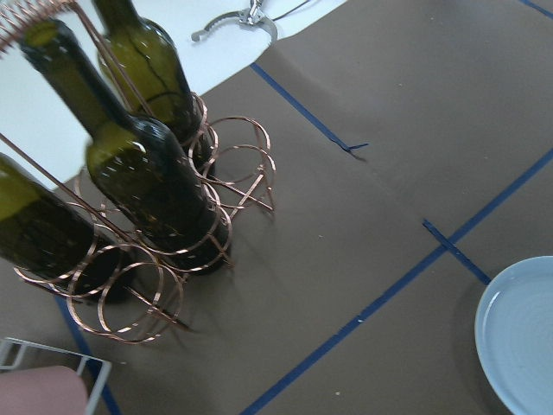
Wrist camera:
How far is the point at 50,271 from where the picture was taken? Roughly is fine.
16 in
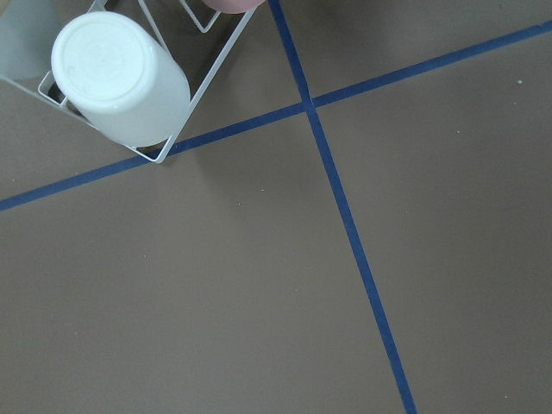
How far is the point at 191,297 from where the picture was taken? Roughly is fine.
15 in
